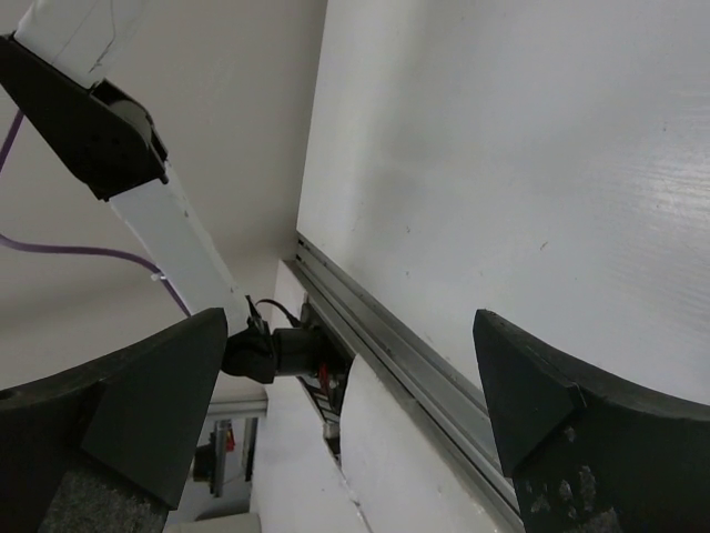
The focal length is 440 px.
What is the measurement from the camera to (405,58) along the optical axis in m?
0.434

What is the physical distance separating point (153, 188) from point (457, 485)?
33.7 cm

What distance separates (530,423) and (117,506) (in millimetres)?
89

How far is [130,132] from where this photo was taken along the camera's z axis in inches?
13.14

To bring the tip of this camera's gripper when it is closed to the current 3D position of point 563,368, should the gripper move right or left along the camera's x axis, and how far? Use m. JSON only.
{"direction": "right", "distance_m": 0.048}

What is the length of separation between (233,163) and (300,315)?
0.293m

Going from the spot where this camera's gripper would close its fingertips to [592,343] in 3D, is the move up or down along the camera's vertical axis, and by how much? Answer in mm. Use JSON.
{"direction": "down", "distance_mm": 22}

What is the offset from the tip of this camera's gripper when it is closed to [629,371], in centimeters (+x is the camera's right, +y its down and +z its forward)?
(13.0, 3.2, 5.3)

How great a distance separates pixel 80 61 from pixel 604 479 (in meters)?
0.389

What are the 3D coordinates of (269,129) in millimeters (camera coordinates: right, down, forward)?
(-168, -234, 759)

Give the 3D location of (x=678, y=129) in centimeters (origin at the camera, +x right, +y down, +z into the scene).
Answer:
(13.8, -5.9, 19.0)

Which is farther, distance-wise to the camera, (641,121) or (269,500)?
(269,500)

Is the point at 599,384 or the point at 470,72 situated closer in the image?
the point at 599,384

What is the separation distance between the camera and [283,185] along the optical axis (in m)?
0.794

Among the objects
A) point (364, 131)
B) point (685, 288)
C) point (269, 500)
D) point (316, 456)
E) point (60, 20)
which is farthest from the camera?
point (269, 500)

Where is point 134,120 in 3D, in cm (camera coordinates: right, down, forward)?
(-18.6, -11.5, 34.9)

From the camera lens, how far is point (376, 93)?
19.40 inches

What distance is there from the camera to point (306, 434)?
636 mm

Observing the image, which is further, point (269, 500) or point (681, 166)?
point (269, 500)

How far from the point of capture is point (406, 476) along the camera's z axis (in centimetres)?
36.7

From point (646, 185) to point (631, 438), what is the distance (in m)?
0.180

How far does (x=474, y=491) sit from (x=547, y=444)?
24.0 centimetres

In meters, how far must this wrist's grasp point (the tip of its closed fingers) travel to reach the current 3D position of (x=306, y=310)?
0.508

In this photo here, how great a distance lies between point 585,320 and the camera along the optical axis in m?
0.226

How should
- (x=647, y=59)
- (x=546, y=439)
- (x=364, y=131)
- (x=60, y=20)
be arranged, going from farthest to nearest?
(x=364, y=131) → (x=60, y=20) → (x=647, y=59) → (x=546, y=439)

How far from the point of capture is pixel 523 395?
0.103 metres

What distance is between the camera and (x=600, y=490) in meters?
0.069
